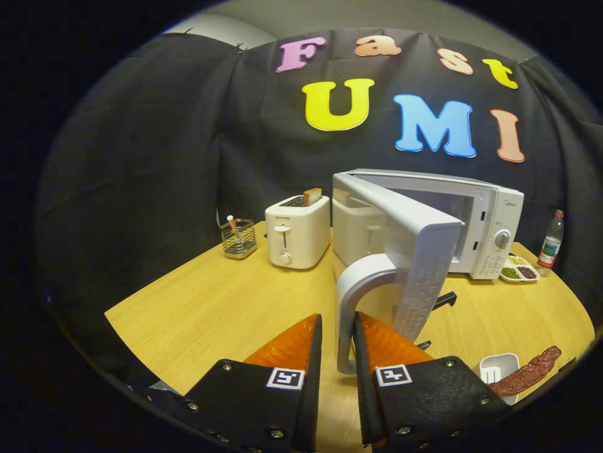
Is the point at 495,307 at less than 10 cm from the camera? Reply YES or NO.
NO

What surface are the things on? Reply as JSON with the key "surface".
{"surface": "light wooden table"}

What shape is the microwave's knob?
Round

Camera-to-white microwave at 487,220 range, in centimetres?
28.4 cm

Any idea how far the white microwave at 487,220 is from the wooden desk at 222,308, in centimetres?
56.9 cm

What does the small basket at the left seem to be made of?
It seems to be made of metal wire.

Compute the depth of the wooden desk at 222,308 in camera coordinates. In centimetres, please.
36.3 cm

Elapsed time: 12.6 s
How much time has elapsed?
12.6 seconds

